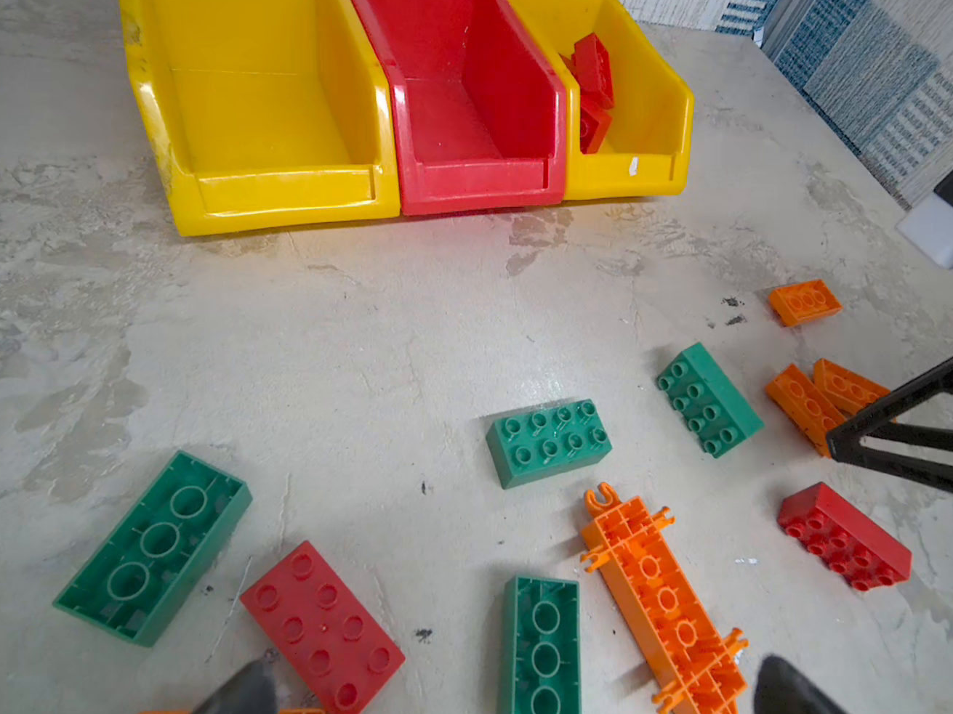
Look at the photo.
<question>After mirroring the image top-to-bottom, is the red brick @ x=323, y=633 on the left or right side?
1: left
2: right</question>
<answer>1</answer>
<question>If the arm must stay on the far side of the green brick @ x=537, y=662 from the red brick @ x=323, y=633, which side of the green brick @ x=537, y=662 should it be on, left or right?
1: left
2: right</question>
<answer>2</answer>
